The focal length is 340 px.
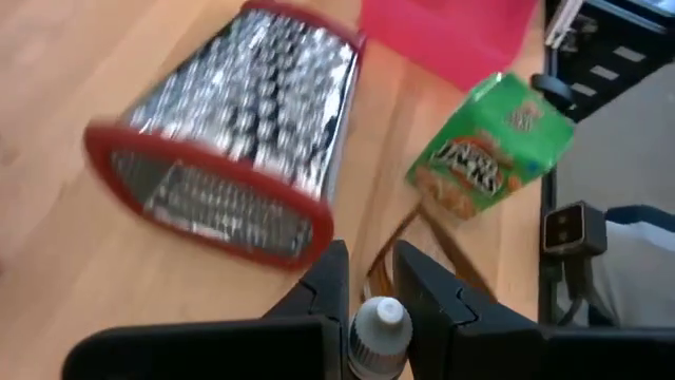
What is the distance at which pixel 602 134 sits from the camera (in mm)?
1540

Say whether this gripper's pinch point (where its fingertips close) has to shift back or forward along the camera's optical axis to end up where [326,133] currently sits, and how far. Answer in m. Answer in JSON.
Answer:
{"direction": "forward", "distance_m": 0.109}

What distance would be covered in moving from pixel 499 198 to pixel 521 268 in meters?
0.102

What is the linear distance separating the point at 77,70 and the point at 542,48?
56.2 centimetres

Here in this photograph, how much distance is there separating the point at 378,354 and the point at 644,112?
2234 millimetres

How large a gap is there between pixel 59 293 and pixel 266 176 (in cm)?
18.7

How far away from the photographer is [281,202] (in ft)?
0.584

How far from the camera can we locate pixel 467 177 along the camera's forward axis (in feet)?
0.910

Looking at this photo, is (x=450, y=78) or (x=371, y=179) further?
(x=450, y=78)

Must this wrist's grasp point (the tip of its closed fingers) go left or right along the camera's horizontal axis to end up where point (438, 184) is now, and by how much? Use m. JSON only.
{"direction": "right", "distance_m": 0.078}

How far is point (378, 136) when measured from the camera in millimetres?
352

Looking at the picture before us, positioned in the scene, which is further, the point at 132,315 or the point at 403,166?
the point at 403,166

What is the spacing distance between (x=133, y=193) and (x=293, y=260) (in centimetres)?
12.1

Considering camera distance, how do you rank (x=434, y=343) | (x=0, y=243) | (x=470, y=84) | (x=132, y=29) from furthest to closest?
(x=470, y=84) > (x=132, y=29) > (x=0, y=243) > (x=434, y=343)

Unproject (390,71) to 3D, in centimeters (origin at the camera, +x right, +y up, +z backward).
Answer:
(5.8, 14.1, -39.4)

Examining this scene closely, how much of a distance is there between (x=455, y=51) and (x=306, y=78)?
8.29 inches

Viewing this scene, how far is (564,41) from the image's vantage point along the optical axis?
56.0 cm

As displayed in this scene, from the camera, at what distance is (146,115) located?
18.4cm

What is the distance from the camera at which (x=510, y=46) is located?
0.409 metres

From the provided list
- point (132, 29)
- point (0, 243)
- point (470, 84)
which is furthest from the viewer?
point (470, 84)

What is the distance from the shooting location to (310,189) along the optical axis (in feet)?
0.612

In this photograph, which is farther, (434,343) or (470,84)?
(470,84)

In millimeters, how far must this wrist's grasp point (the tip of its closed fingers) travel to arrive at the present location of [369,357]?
37

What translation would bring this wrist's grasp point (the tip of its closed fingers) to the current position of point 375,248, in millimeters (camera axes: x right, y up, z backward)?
(21, -30, -192)

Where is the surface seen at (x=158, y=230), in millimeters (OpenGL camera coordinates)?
(-144, -30, -268)

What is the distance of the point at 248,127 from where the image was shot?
0.191 m

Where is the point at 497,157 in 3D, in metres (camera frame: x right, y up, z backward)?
(0.114, 0.026, -0.246)
